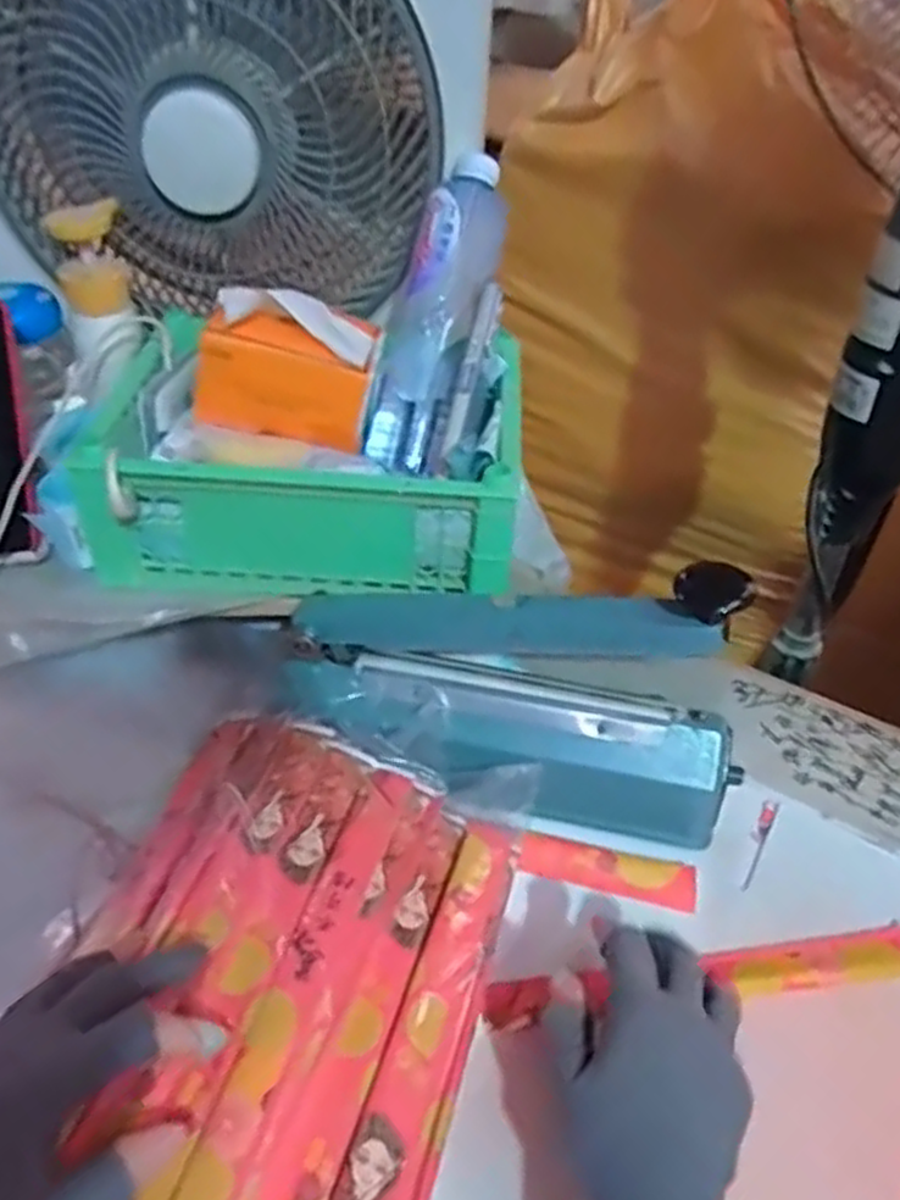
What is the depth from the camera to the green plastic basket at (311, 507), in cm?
61.8
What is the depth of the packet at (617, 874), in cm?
55.5
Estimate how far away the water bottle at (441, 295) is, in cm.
62.0
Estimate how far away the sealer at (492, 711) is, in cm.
54.5
